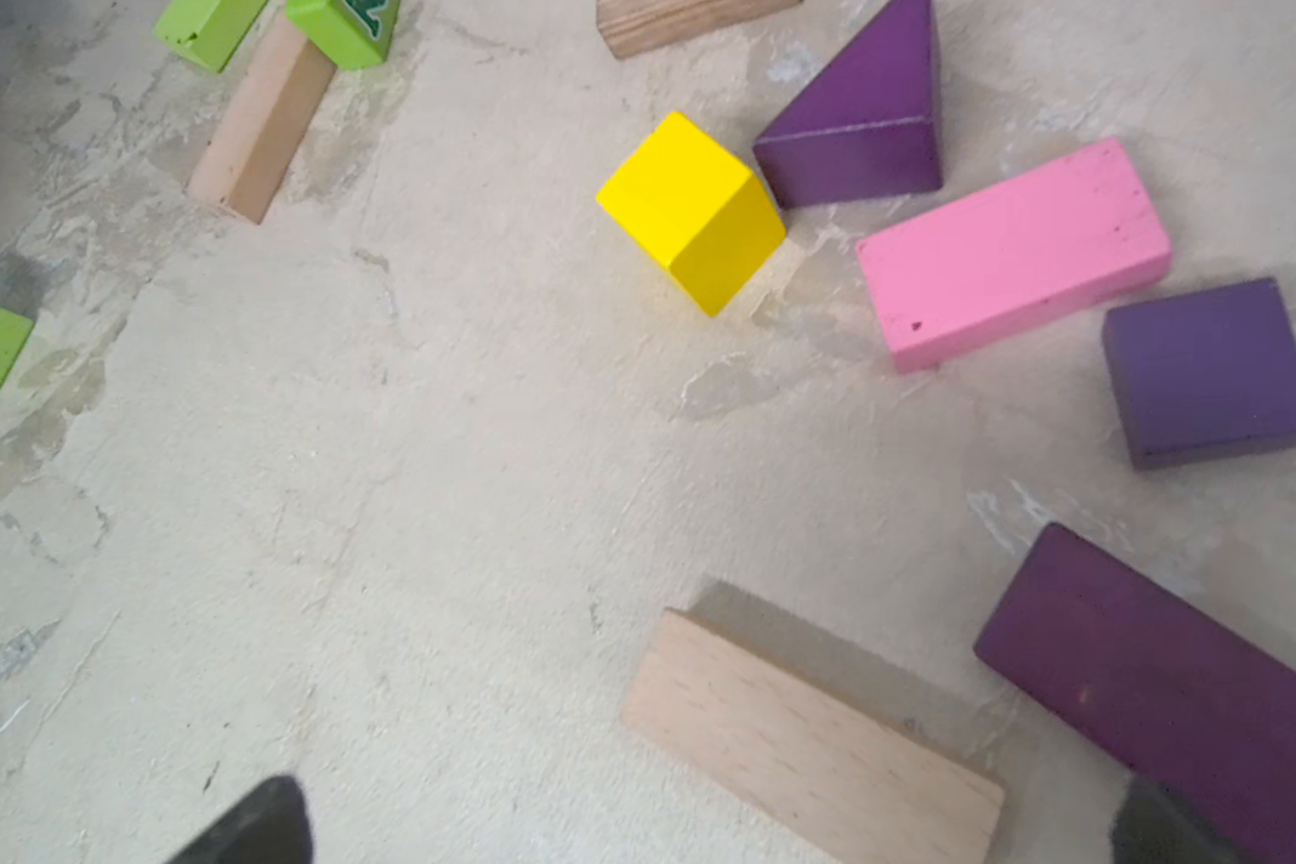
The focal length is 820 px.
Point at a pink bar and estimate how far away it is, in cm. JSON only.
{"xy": [1030, 251], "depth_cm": 17.9}
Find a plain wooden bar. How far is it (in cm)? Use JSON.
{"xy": [843, 778], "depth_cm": 15.9}
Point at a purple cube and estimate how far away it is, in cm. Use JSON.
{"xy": [1208, 373], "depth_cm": 16.0}
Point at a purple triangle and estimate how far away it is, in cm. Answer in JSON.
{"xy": [852, 141], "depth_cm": 19.2}
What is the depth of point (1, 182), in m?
0.360
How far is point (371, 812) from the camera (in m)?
0.205
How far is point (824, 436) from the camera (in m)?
0.198
